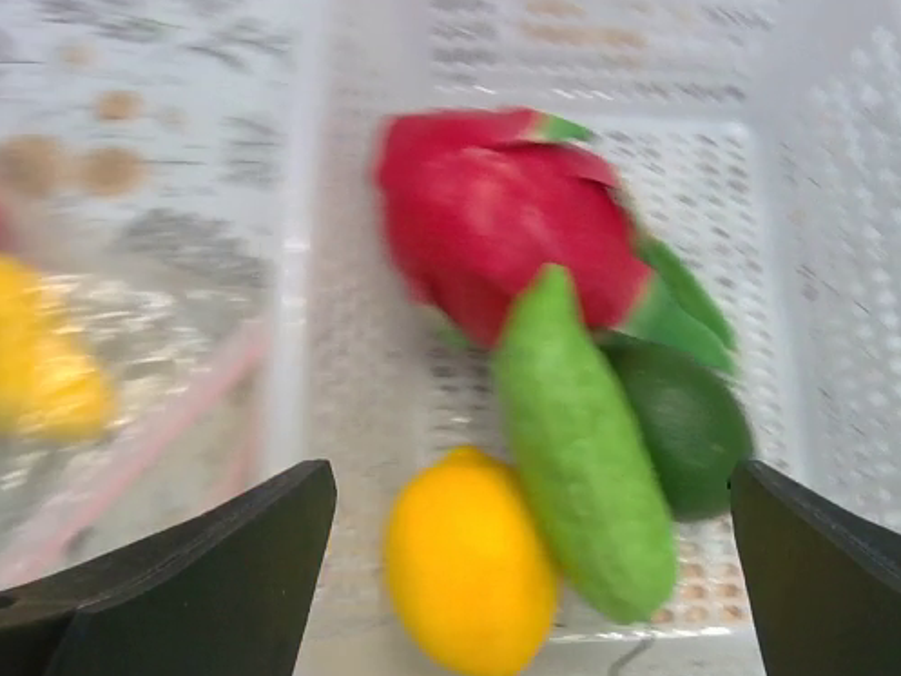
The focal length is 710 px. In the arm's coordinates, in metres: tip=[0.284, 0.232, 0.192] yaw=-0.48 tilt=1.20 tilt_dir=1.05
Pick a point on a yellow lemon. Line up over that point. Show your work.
Yellow lemon: pixel (468, 562)
Going straight down, the gripper lands at: (501, 542)
Error right in the image ≈ -0.011 m
Error up in the image ≈ -0.007 m
Image right, in the arm's axes = (cos(yaw), sin(yaw)) = (cos(-0.48), sin(-0.48)) = (0.887, -0.462)
Image up, in the arm's axes = (-sin(yaw), cos(yaw)) = (0.462, 0.887)
Move = error right × image right + error up × image up = -0.011 × (0.887, -0.462) + (-0.007) × (0.462, 0.887) = (-0.013, -0.001) m
New position = tip + move = (0.284, 0.232) + (-0.013, -0.001) = (0.271, 0.231) m
Distance to move = √((-0.013)² + (-0.001)²) = 0.013 m
Lined up already (within 0.02 m)? 0.013 < 0.02, so yes
